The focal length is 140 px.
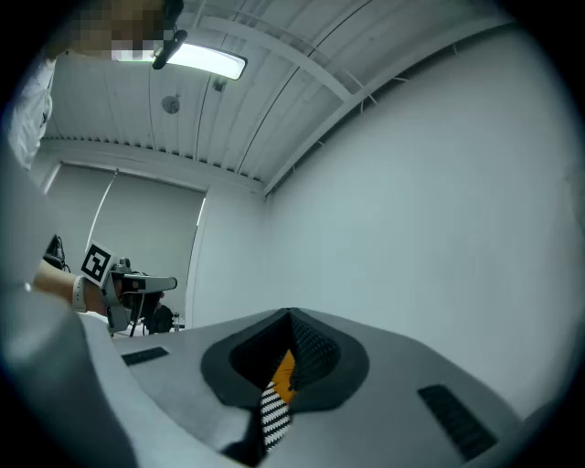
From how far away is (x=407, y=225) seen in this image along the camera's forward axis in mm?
635

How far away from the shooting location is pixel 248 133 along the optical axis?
1.44 m

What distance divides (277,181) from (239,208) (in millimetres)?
722

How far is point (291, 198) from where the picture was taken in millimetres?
1743

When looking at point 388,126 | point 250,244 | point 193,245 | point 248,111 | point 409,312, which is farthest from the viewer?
point 250,244

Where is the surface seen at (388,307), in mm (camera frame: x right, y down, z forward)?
(513, 397, 619)

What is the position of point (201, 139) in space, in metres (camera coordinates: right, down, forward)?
(-1.217, -1.261, 1.397)

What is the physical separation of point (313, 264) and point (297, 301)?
393 mm

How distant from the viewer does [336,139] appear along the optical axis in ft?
4.20

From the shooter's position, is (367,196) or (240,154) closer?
(367,196)

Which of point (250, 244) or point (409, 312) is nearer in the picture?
point (409, 312)

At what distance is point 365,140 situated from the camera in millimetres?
974

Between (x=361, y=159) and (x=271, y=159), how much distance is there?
1.33m

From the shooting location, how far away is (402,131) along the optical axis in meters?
0.69

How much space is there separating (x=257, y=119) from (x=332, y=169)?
1.04 meters

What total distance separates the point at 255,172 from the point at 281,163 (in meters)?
0.51

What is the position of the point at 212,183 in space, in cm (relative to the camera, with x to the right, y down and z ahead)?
(-124.7, -79.5, 186.0)

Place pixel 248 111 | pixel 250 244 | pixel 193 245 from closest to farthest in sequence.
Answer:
pixel 248 111 → pixel 193 245 → pixel 250 244

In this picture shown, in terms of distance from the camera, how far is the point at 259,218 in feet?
7.05

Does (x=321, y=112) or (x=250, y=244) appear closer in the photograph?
(x=321, y=112)

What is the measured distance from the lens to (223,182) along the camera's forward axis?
1948mm

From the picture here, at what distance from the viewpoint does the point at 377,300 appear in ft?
2.24

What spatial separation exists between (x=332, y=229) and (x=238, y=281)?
1371 mm
